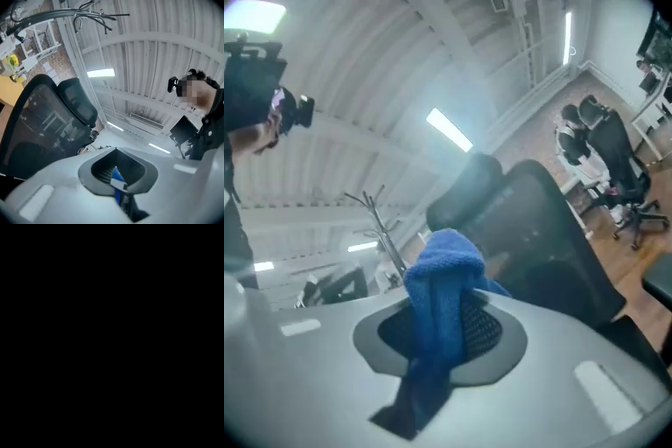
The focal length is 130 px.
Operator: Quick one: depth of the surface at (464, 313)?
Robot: Its depth is about 3.5in.
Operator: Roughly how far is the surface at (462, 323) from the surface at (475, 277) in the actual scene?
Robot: 1.4in
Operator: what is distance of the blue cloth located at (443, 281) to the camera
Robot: Roughly 3.5in from the viewpoint.
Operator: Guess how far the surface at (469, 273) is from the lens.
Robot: It's roughly 3.7in from the lens.
